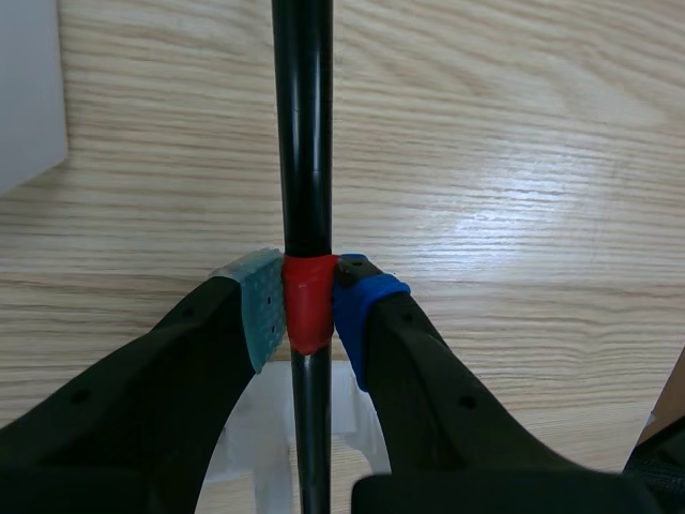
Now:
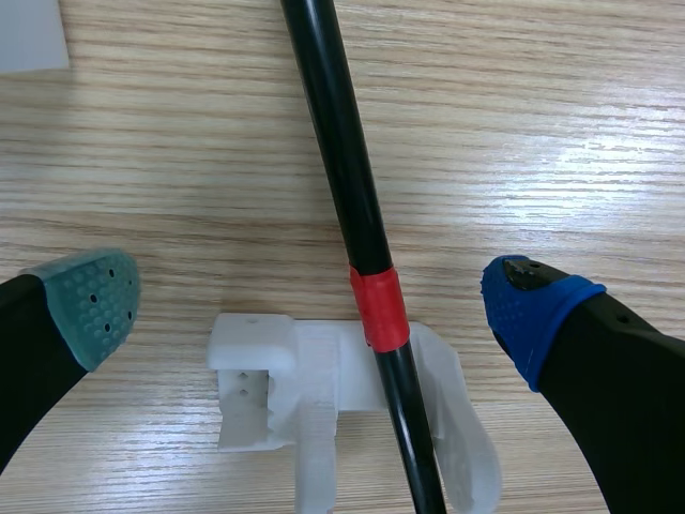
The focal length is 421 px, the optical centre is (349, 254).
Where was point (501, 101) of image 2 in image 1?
[412, 185]
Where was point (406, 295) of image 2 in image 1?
hidden
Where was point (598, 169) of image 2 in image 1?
[485, 234]
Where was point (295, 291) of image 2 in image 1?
hidden
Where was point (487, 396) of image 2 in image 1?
hidden
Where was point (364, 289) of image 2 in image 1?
moved
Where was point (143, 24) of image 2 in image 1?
[134, 125]
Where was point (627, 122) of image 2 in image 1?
[502, 201]
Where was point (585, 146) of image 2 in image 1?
[475, 217]
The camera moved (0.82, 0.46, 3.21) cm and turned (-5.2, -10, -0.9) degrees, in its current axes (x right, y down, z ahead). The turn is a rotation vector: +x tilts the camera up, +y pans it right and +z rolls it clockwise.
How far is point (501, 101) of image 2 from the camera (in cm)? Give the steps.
Match in image 1: (412, 185)
Lens distortion: small
Without the rotation = (412, 185) rotated by (5.2, 10, 0.9) degrees = (494, 143)
Disparity in y = 143 - 101 = 42 px
Pixels from centre = 143 - 254 = -111 px
Depth = (focal length * move down - pixels from centre * move ahead) / disparity = (421 * 0.46 - (-111) * 3.21) / 42 = (193.66 - (-356.31)) / 42 = 549.97 / 42 = 13.1 cm
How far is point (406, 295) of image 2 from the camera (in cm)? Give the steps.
Match in image 1: hidden, so can't triangulate
Estimated depth ~ 15.3 cm
